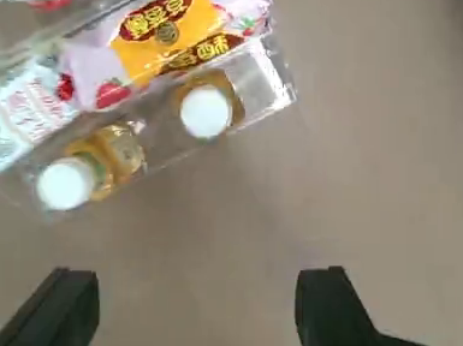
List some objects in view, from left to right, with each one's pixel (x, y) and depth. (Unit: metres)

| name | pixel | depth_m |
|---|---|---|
| bottle with white cap | [93, 167] | 0.400 |
| bottle with white cap | [208, 105] | 0.365 |

